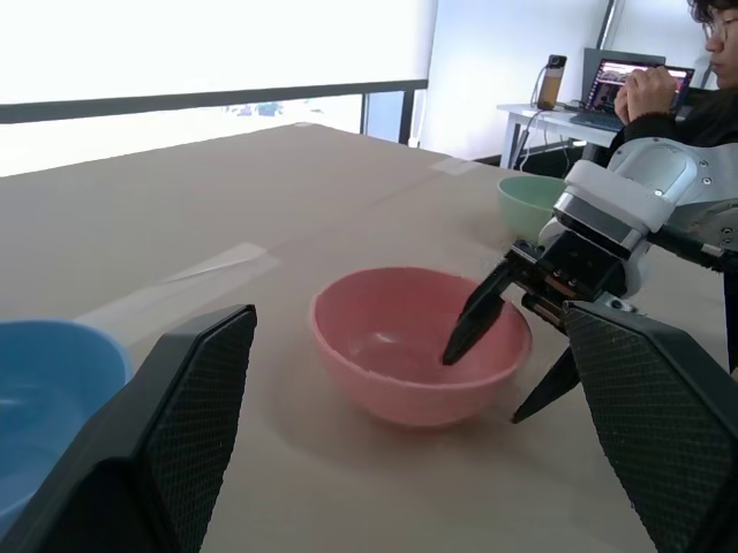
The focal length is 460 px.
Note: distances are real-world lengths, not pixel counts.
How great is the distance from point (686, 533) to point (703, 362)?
2.5 cm

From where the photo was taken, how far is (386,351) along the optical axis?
31.6cm

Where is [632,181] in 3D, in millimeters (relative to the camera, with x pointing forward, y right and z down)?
(237, 138, -51)

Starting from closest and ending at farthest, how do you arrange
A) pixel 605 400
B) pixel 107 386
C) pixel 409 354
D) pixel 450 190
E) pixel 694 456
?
pixel 694 456 → pixel 605 400 → pixel 107 386 → pixel 409 354 → pixel 450 190

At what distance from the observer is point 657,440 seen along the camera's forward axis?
0.070m

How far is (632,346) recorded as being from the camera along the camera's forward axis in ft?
0.255

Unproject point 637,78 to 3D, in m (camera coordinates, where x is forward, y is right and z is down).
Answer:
(0.796, 0.475, -0.356)

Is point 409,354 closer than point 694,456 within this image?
No

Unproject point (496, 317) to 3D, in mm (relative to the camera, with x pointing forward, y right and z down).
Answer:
(280, 78, 24)

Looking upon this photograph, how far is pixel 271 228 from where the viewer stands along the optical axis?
1.632 feet

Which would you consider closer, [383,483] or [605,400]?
[605,400]

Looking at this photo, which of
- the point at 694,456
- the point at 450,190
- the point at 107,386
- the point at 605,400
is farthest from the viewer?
the point at 450,190

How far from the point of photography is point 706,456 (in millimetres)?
61

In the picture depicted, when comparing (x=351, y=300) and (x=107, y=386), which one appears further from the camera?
(x=351, y=300)

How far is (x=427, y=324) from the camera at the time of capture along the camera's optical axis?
322 mm

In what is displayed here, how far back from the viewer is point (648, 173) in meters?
0.259

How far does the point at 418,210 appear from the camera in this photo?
57.7cm

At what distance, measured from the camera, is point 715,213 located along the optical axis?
0.263m

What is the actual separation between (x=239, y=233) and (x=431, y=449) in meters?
0.322

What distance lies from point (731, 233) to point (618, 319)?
0.790 ft

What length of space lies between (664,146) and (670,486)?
0.859 feet

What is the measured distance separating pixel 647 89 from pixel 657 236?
0.706 m

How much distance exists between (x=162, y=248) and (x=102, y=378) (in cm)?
23.9
